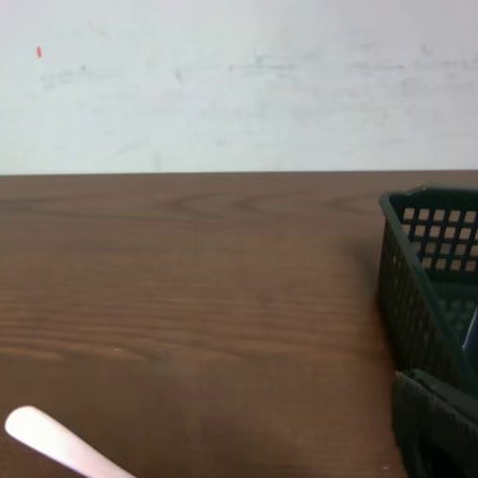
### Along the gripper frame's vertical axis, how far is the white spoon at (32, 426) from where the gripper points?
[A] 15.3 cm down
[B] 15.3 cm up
A

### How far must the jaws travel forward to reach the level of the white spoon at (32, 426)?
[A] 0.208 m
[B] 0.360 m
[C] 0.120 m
C

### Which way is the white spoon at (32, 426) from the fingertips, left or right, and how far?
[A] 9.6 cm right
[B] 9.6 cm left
B

